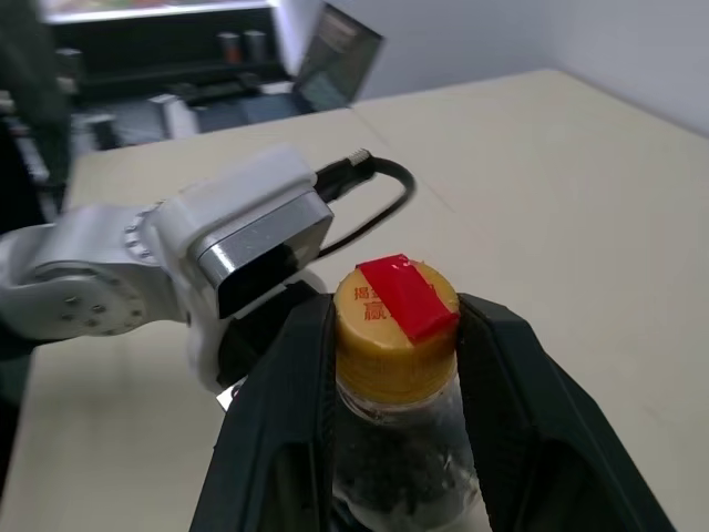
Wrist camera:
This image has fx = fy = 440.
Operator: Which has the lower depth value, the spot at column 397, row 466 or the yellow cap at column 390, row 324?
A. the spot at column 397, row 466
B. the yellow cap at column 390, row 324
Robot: B.
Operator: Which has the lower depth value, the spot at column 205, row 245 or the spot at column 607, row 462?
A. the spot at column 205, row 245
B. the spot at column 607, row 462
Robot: B.
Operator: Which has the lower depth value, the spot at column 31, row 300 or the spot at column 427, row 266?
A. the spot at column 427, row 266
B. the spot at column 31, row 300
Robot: A.
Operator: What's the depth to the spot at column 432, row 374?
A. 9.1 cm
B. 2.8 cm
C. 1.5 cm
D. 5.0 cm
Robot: A.
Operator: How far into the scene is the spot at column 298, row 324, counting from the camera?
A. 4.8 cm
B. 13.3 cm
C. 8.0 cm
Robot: C.
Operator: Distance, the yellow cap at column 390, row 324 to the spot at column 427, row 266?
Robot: 1.8 cm
